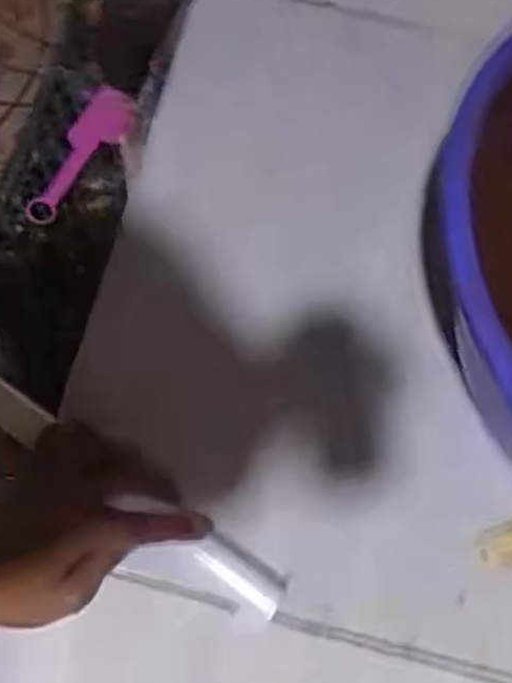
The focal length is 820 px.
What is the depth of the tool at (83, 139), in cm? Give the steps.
Opposite edges: (124, 92), (39, 225)
True size parallel to the image plane ≈ 15.8 cm
Size in the image = √((124 - 39)² + (225 - 92)²) = 158 px
Depth = focal length · true size / size in the image = 820 · 15.8 / 158 = 82.0 cm
